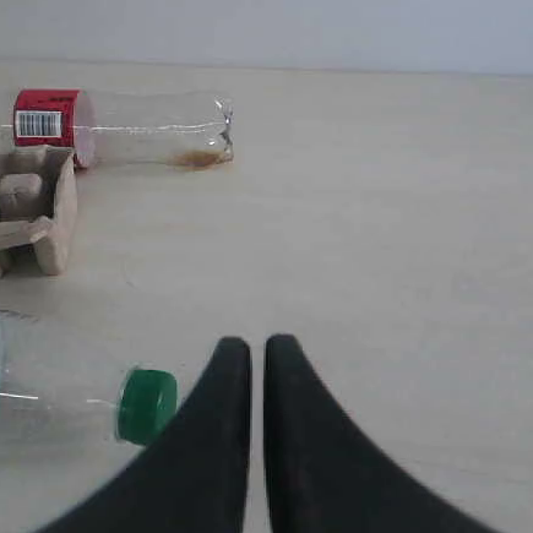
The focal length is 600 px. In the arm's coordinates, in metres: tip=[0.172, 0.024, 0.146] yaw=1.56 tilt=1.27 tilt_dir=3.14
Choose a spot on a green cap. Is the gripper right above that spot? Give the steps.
Green cap: pixel (147, 406)
Going straight down, the gripper lands: below the picture
Error right in the picture ≈ -0.047 m
Error up in the picture ≈ 0.084 m
Picture right, in the arm's axes = (cos(yaw), sin(yaw)) = (cos(1.56), sin(1.56)) = (0.011, 1.000)
Picture up, in the arm's axes = (-sin(yaw), cos(yaw)) = (-1.000, 0.011)
Move = error right * picture right + error up * picture up = -0.047 * (0.011, 1.000) + 0.084 * (-1.000, 0.011) = (-0.085, -0.046) m
Target = tip + move = (0.172, 0.024) + (-0.085, -0.046) = (0.087, -0.022) m
Length of the move = sqrt((-0.085)^2 + (-0.046)^2) = 0.097 m
Lined up (within 0.02 m)? 0.097 >= 0.02, so no
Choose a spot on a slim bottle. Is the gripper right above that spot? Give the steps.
Slim bottle: pixel (117, 129)
Going straight down, the gripper lands: below the picture
Error right in the picture ≈ -0.115 m
Error up in the picture ≈ 0.359 m
Picture right, in the arm's axes = (cos(yaw), sin(yaw)) = (cos(1.56), sin(1.56)) = (0.011, 1.000)
Picture up, in the arm's axes = (-sin(yaw), cos(yaw)) = (-1.000, 0.011)
Move = error right * picture right + error up * picture up = -0.115 * (0.011, 1.000) + 0.359 * (-1.000, 0.011) = (-0.360, -0.111) m
Target = tip + move = (0.172, 0.024) + (-0.360, -0.111) = (-0.188, -0.087) m
Length of the move = sqrt((-0.360)^2 + (-0.111)^2) = 0.377 m
Lined up (within 0.02 m)? 0.377 >= 0.02, so no
